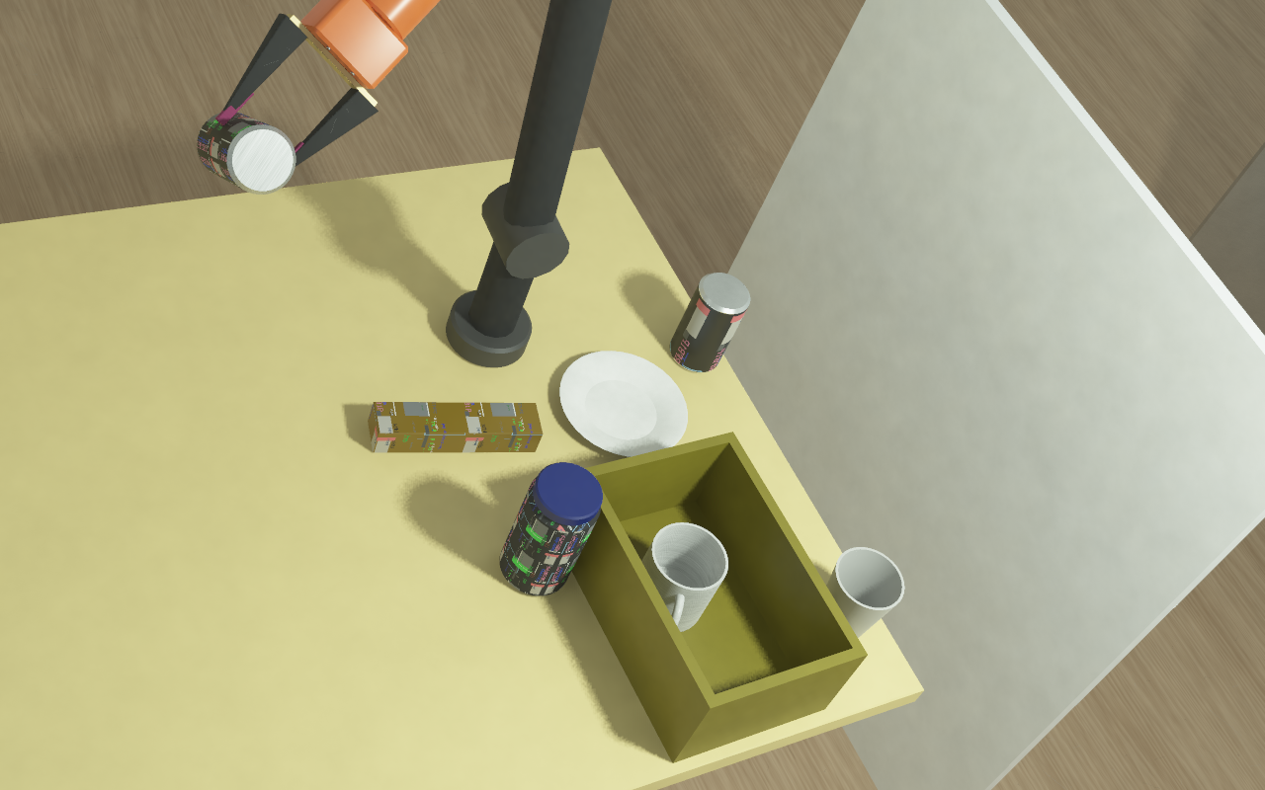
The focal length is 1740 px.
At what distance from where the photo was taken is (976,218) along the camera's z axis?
7.491 ft

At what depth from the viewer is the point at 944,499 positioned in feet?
8.02

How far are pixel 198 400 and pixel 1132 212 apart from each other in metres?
1.10

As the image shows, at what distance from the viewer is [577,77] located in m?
1.74

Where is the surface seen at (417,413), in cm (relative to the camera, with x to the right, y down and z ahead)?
(-24.0, 2.0, 195.0)

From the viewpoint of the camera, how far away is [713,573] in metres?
1.91

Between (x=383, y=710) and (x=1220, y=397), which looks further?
(x=1220, y=397)

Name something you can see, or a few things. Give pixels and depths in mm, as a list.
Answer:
- cup [866,587]: 1977 mm

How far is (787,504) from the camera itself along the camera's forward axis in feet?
6.82

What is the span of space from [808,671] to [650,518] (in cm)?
30.1

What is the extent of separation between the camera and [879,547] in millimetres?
2598

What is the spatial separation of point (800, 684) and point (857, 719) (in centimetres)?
17.7

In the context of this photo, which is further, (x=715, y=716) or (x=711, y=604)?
(x=711, y=604)

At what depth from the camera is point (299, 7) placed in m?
3.44

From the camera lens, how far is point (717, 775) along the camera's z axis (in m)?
2.65

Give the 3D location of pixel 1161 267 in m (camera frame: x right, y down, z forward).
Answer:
(0.615, -0.149, 2.027)

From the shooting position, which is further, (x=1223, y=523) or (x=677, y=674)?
(x=1223, y=523)

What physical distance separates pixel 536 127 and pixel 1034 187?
2.337 ft
